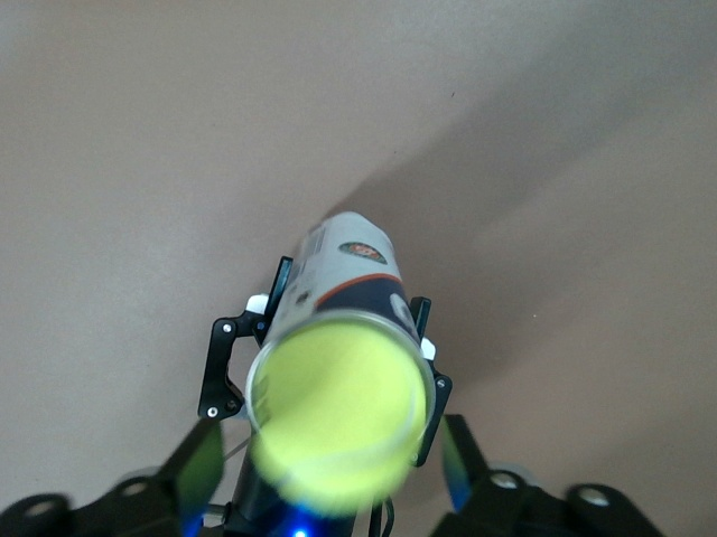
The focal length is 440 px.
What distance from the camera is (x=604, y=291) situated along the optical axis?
0.380 m

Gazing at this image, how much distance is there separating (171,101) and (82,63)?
70 mm

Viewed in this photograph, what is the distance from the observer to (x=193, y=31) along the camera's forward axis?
0.317 meters

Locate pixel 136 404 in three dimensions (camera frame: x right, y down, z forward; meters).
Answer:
(-0.229, 0.137, 0.438)

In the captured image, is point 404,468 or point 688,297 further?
point 688,297

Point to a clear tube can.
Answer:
(342, 270)

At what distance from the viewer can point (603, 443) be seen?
1.438 feet

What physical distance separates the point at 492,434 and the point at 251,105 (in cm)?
38.1

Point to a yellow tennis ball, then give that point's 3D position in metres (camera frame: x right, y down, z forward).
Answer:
(337, 414), at (-0.008, 0.048, 0.145)

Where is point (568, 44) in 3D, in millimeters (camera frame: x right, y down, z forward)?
(151, -165, 313)

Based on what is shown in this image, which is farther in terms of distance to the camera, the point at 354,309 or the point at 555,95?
the point at 555,95

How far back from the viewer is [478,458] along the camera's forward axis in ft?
0.397

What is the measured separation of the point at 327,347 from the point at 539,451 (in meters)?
0.393

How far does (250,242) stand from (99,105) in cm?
15.6

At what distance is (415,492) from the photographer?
1.533ft

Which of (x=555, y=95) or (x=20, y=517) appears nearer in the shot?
(x=20, y=517)

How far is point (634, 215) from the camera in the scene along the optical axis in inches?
13.99

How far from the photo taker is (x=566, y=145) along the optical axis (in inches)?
13.29

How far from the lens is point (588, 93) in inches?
12.74
